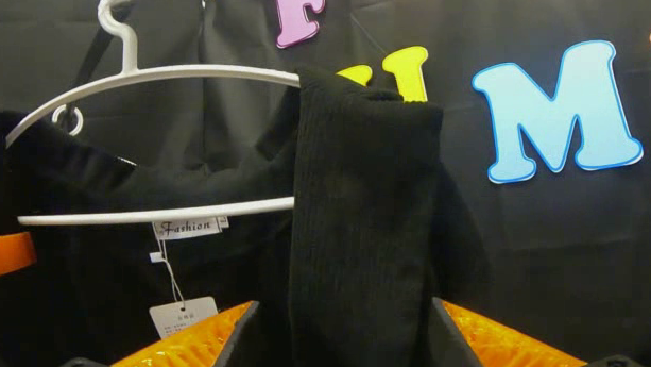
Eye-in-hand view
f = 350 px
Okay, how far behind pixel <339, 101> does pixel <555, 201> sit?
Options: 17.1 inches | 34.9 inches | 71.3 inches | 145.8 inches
17.1 inches
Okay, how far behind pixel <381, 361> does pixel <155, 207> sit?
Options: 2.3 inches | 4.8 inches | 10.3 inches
2.3 inches
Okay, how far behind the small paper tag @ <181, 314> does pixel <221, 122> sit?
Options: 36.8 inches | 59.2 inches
36.8 inches
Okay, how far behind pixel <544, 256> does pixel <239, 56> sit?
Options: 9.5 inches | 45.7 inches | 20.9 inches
20.9 inches
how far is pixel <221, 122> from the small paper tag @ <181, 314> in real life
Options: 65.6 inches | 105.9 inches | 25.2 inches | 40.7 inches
40.7 inches
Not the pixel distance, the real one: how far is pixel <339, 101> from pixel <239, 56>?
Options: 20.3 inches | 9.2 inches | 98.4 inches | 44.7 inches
44.7 inches
